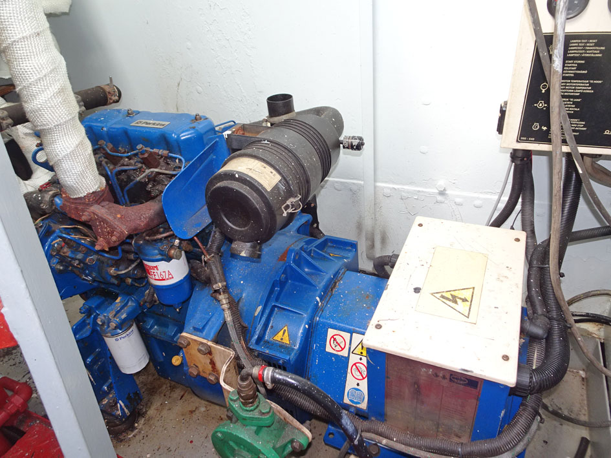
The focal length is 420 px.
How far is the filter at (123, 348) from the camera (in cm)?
126.5
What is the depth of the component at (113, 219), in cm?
86.0
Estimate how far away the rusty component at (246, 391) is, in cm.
69.0
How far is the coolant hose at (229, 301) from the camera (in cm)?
84.5
